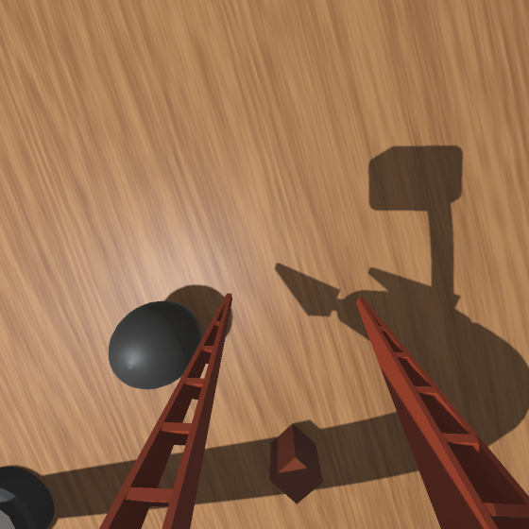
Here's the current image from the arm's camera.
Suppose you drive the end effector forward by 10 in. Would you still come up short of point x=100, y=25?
No.
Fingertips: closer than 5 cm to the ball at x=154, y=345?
No.
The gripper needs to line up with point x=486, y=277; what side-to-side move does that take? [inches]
6.5 in right.
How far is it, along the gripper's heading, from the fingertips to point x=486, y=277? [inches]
Roughly 1.8 in.
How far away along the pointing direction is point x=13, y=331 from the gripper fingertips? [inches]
Roughly 1.0 in.
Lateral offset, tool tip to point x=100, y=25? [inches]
6.2 in left.
